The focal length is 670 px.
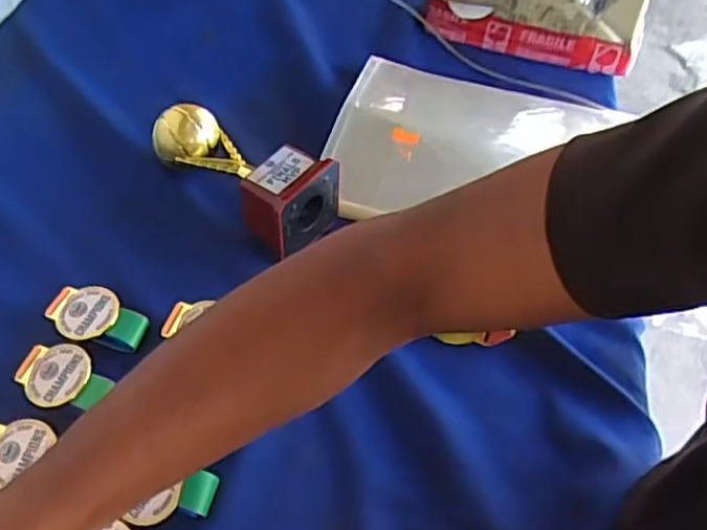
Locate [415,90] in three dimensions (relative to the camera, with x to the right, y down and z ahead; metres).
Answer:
(0.056, -0.170, 0.669)

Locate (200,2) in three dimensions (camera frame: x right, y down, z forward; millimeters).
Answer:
(-172, -293, 728)

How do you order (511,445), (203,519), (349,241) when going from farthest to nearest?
(511,445) > (203,519) > (349,241)

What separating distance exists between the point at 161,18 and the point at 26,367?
1.398ft

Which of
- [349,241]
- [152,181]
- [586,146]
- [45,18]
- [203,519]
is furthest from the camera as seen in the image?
[45,18]

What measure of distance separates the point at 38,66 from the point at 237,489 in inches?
20.23

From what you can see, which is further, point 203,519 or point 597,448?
point 597,448

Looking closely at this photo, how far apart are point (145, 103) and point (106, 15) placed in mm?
154

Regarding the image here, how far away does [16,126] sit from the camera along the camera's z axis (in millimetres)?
613

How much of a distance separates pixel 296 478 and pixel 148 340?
151 mm

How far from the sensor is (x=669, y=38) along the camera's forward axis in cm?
220.6

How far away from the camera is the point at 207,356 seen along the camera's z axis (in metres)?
0.309

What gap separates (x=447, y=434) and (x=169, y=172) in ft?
1.053

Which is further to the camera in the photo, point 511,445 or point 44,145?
point 44,145

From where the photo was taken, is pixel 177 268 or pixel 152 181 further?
pixel 152 181

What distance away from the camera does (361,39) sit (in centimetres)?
71.0

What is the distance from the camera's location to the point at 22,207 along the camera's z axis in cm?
55.4

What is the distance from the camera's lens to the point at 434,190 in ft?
2.018

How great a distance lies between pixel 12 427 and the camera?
43.0 centimetres

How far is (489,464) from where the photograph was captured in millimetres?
466

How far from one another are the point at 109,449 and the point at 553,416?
0.316 metres

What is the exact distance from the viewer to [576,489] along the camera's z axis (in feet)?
1.498

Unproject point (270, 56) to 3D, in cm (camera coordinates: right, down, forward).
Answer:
(-9.1, -22.4, 71.2)
